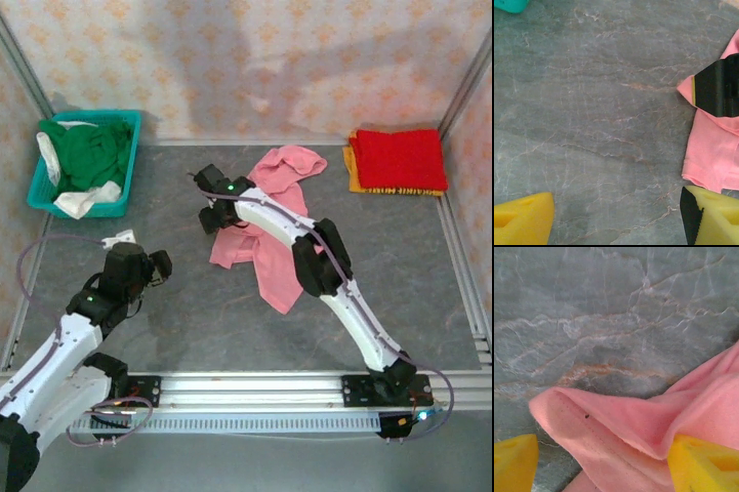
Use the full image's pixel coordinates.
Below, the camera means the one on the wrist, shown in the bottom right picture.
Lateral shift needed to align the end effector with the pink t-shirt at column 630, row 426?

0.014 meters to the right

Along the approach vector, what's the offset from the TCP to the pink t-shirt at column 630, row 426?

0.007 meters

